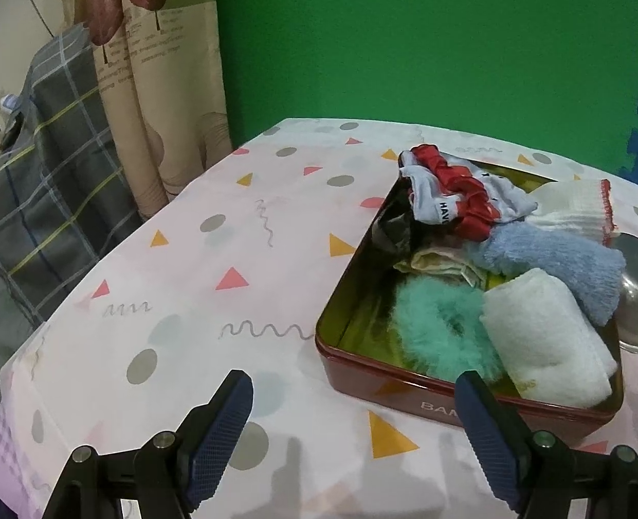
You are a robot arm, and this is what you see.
| the surface at x=164, y=234 distance from the surface at x=292, y=417 | 10.6 in |
| depth reading for the surface at x=292, y=417 | 6.9 in |
| the surface at x=257, y=115 camera range | 24.8 in |
